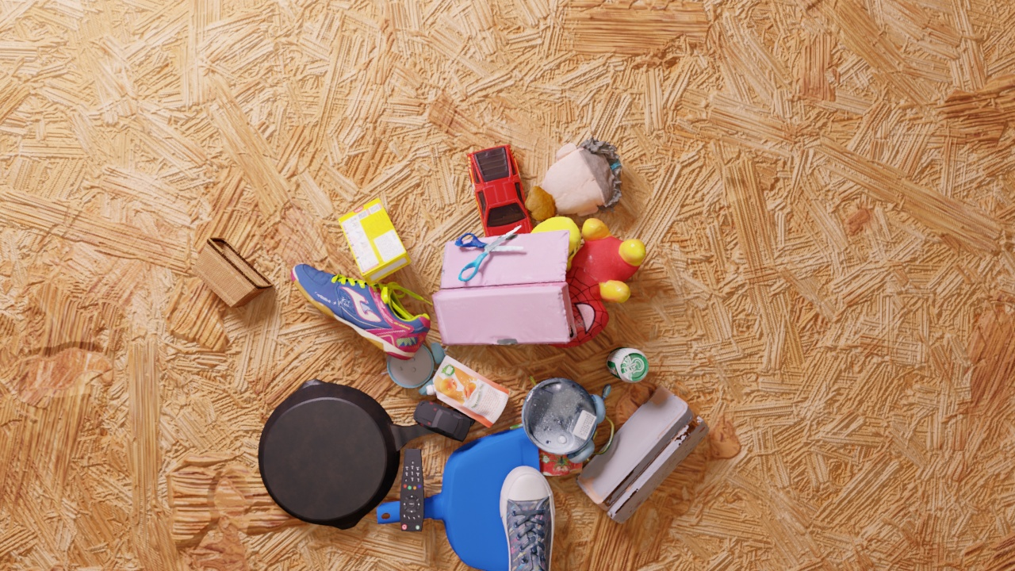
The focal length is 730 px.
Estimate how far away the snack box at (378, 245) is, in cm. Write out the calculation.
Opposite edges: (356, 208), (390, 274)
Real span ≈ 11.5 cm
Apparent span = √((390 - 356)² + (274 - 208)²) = 74 px
Depth = focal length · real span / apparent span = 730 · 11.5 / 74 = 113.4 cm
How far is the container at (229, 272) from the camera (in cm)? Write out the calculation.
Opposite edges: (207, 240), (263, 291)
Real span ≈ 12.0 cm
Apparent span = √((263 - 207)² + (291 - 240)²) = 76 px
Depth = focal length · real span / apparent span = 730 · 12.0 / 76 = 115.3 cm
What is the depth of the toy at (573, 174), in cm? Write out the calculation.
Opposite edges: (528, 194), (621, 194)
Real span ≈ 15.0 cm
Apparent span = 621 - 528 = 93 px
Depth = focal length · real span / apparent span = 730 · 15.0 / 93 = 117.7 cm
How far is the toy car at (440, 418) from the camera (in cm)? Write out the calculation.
Opposite edges: (415, 410), (469, 430)
Real span ≈ 9.1 cm
Apparent span = √((469 - 415)² + (430 - 410)²) = 58 px
Depth = focal length · real span / apparent span = 730 · 9.1 / 58 = 114.5 cm
